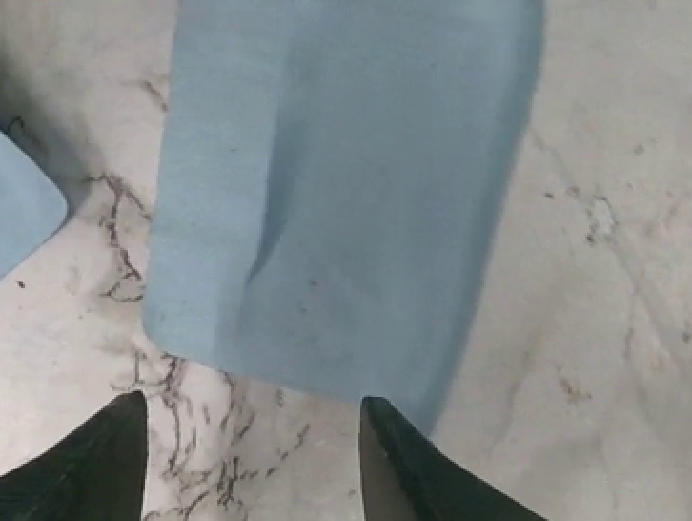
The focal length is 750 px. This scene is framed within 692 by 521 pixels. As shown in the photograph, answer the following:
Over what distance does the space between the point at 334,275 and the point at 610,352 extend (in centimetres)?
6.2

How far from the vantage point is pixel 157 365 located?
7.27 inches

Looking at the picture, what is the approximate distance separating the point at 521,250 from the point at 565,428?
0.041 m

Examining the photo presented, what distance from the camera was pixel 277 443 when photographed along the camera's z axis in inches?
7.18

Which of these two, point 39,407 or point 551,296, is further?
point 39,407

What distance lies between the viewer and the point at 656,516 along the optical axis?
0.167 m

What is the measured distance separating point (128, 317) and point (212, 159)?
4.6cm

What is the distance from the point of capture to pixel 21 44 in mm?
174

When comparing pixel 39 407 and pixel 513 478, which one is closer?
pixel 513 478

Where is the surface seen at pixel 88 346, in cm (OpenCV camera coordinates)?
(-6.6, 2.2, 18.7)

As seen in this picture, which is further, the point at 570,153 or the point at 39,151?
the point at 39,151

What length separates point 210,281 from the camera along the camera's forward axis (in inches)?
6.97

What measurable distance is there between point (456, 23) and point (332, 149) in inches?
1.39

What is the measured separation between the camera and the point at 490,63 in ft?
0.510

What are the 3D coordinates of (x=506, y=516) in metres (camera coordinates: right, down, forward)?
(0.019, 0.030, 0.086)

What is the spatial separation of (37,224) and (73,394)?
0.046 m

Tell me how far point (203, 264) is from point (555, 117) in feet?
0.275

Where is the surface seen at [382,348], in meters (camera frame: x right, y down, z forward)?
(0.008, 0.020, 0.172)

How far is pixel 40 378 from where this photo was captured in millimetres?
193

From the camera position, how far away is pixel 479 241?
0.163m

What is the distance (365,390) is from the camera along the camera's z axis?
0.175m
